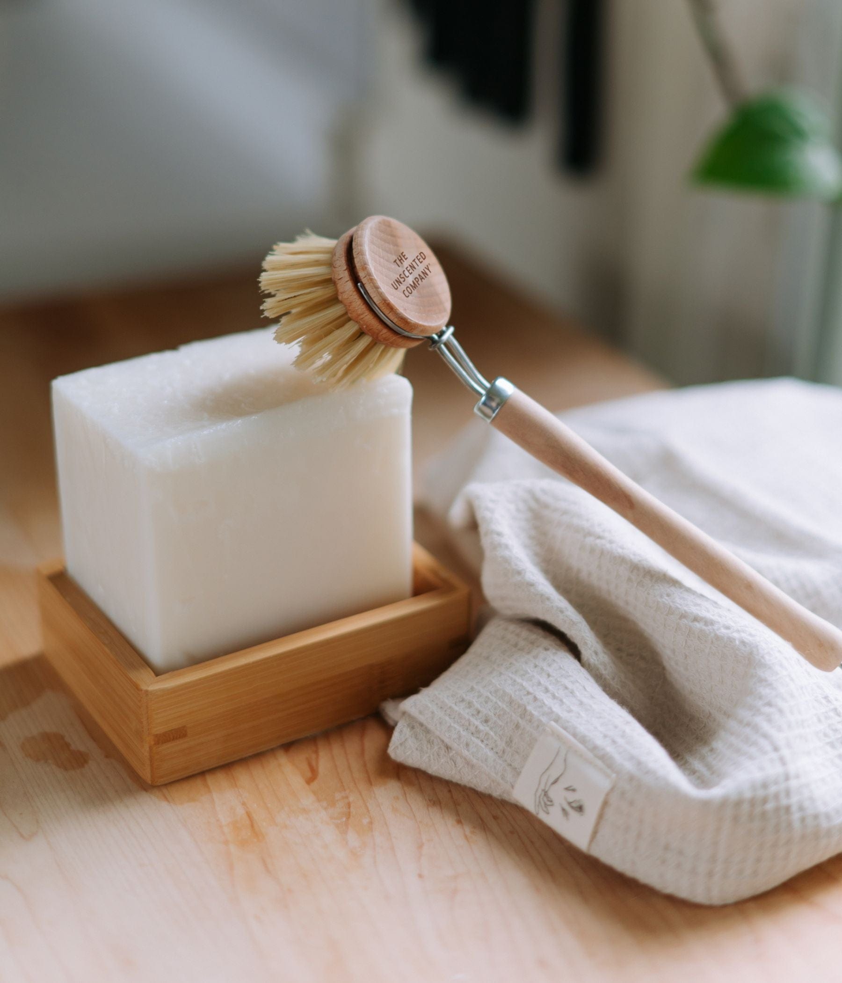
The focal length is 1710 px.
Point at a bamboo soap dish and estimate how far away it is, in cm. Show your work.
Pixel: (250, 674)
Endpoints: (74, 695), (466, 645)
Size in pixels = sqrt((466 - 74)**2 + (695 - 645)**2) = 395 px
Physical size ~ 13.5 cm
Distance from the camera = focal length * physical size / size in pixels = 1710 * 13.5 / 395 = 58.4 cm
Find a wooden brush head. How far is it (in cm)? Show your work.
Pixel: (391, 280)
Endpoints: (353, 228), (429, 334)
Size in pixels = sqrt((429 - 353)**2 + (334 - 228)**2) = 130 px
Physical size ~ 4.2 cm
Distance from the camera = focal length * physical size / size in pixels = 1710 * 4.2 / 130 = 55.2 cm
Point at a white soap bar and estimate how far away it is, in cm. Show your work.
Pixel: (232, 495)
Endpoints: (61, 486), (409, 506)
Size in pixels = sqrt((409 - 61)**2 + (506 - 486)**2) = 349 px
Physical size ~ 11.6 cm
Distance from the camera = focal length * physical size / size in pixels = 1710 * 11.6 / 349 = 56.8 cm
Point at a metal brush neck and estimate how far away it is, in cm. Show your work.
Pixel: (455, 362)
Endpoints: (357, 283), (504, 401)
Size in pixels = sqrt((504 - 357)**2 + (401 - 283)**2) = 189 px
Physical size ~ 6.2 cm
Distance from the camera = focal length * physical size / size in pixels = 1710 * 6.2 / 189 = 56.1 cm
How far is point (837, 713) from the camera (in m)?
0.55
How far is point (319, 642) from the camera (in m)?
0.57
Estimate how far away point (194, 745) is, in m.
0.57
